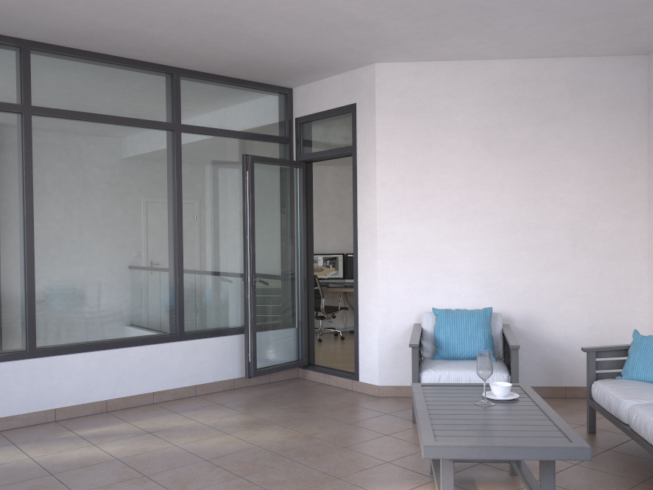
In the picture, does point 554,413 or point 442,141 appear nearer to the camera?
point 554,413

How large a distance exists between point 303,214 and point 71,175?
216 centimetres

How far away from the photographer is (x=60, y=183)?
5156mm

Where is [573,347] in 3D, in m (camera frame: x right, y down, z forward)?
(2.11, 0.87, 5.52)

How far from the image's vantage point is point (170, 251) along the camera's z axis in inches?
226

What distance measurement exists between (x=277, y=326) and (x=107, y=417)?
5.67 feet

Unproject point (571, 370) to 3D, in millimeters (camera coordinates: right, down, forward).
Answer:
(2097, 1071, 5519)

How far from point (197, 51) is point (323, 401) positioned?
3069mm

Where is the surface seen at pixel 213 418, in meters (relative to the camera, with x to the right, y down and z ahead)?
(-0.88, 1.34, 5.05)

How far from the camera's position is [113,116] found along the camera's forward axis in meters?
5.40

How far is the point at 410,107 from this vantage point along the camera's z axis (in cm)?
564

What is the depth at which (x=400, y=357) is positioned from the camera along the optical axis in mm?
5653

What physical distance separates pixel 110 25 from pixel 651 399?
4339 millimetres

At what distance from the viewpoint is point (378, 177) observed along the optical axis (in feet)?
18.6

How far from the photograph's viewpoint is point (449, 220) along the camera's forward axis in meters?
5.61

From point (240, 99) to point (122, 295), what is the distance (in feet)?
7.00

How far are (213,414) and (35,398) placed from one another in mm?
1333

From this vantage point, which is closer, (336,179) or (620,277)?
(620,277)

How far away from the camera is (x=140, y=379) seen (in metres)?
5.49

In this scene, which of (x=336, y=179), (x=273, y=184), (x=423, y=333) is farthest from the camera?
(x=336, y=179)

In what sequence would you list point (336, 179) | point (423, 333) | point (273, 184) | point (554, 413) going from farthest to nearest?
1. point (336, 179)
2. point (273, 184)
3. point (423, 333)
4. point (554, 413)

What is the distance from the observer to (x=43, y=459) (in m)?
4.15

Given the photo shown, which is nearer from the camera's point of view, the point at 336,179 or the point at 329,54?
the point at 329,54
